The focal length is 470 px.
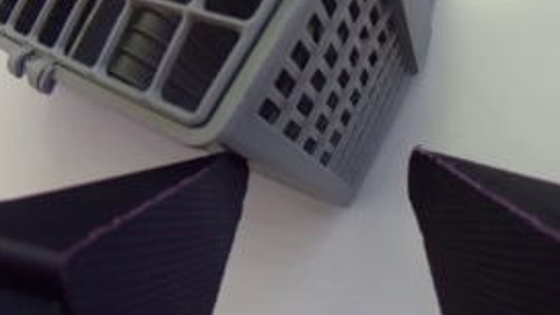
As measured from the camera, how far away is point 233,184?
0.105 m

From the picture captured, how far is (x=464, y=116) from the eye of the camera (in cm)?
18.0

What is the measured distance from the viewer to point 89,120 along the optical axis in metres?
0.252

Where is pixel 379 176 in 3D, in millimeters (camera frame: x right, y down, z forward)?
(40, 8, 187)

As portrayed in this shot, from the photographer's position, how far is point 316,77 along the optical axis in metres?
0.114

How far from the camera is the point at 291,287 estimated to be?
0.190m

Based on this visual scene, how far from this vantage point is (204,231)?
0.090m

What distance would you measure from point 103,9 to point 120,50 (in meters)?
0.014

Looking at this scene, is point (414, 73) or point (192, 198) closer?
point (192, 198)

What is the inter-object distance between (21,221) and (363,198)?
150 mm

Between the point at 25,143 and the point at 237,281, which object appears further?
the point at 25,143

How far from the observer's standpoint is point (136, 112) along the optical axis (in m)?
0.095

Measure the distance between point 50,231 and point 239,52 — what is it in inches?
1.93

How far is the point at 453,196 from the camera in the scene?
0.273 ft

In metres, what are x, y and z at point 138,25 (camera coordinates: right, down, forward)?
(-0.034, -0.029, 0.103)

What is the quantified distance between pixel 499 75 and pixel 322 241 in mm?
101

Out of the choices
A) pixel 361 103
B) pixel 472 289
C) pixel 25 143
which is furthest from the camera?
pixel 25 143

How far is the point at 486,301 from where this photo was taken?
71 mm

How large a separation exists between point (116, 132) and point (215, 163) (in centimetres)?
16.8

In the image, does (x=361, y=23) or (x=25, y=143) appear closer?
(x=361, y=23)

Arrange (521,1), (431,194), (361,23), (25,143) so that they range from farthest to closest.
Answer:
(25,143) > (521,1) > (361,23) > (431,194)

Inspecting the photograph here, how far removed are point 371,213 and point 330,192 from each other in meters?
0.036

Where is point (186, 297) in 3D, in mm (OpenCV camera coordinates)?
(-18, 27, 84)
